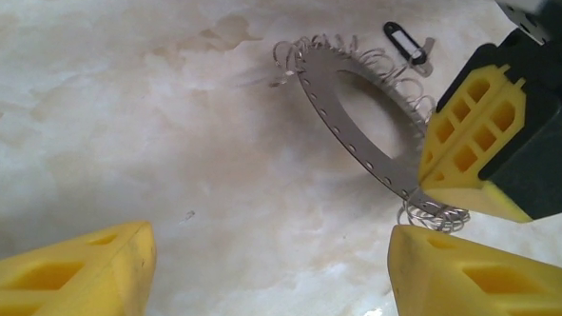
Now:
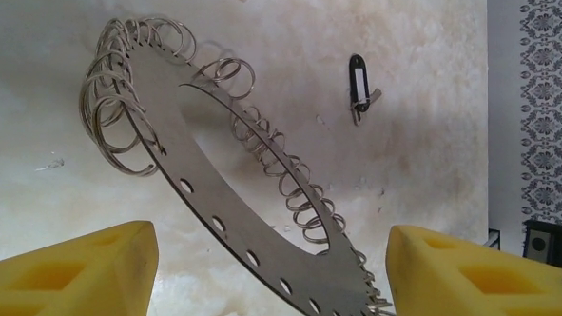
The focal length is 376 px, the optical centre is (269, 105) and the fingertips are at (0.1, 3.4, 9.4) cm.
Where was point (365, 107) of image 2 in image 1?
[423, 58]
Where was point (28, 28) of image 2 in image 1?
[129, 135]
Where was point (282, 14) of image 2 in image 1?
[299, 29]
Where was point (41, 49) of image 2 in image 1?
[143, 143]
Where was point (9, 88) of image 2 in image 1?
[136, 178]
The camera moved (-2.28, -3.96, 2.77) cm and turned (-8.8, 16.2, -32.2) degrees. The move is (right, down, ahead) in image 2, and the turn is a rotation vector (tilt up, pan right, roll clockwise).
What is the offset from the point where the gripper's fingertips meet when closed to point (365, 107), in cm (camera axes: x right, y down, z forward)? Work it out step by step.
Match in image 1: (423, 58)
Lens distortion: small
Without the rotation = (423, 58) rotated by (8.8, -16.2, 32.2) degrees = (332, 63)
Parallax in y = 63 - 107 = -44 px
Pixels from centre = 63 - 105 = -42 px
Depth = (focal length * move down - pixels from centre * move ahead) / parallax = (376 * (-3.96) - (-42) * 2.77) / (-44) = (-1488.96 - (-116.34)) / (-44) = -1372.62 / (-44) = 31.2 cm
Right of the camera = (x - centre x) * depth / focal length = (365 - 269) * 31.2 / 376 = 8.0 cm
Down from the camera = (y - centre y) * depth / focal length = (107 - 105) * 31.2 / 376 = 0.2 cm
Offset = (right, down, depth) - fingertips = (8.0, 0.2, 31.2) - (0.1, 3.4, 9.4) = (7.9, -3.2, 21.8) cm
Would closing now pinch that exact spot? no
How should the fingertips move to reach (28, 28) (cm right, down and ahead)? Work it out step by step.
Match in image 1: (129, 135)
Lens distortion: small
Without the rotation = (129, 135) rotated by (8.8, -16.2, 32.2) degrees = (16, -47)
Parallax in y = -47 - 28 = -75 px
Pixels from centre = -47 - 105 = -152 px
Depth = (focal length * move down - pixels from centre * move ahead) / parallax = (376 * (-3.96) - (-152) * 2.77) / (-75) = (-1488.96 - (-421.04)) / (-75) = -1067.92 / (-75) = 14.2 cm
Right of the camera ≈ -9.2 cm
Down from the camera ≈ -3.0 cm
Offset = (right, down, depth) - fingertips = (-9.2, -3.0, 14.2) - (0.1, 3.4, 9.4) = (-9.3, -6.4, 4.8) cm
Would closing now pinch that exact spot? no
